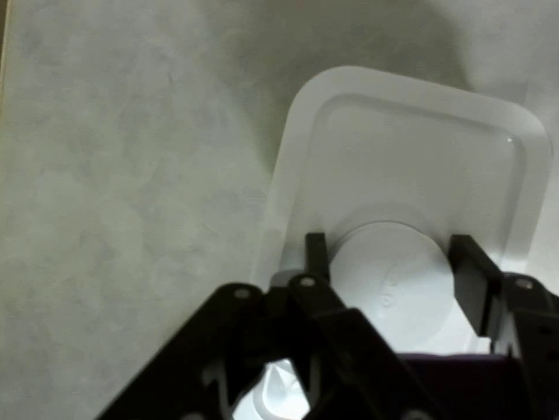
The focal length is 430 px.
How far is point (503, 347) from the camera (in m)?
0.109
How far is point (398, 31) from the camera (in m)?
0.340
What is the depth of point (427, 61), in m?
0.337
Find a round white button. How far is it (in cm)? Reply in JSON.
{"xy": [392, 280], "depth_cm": 16.7}
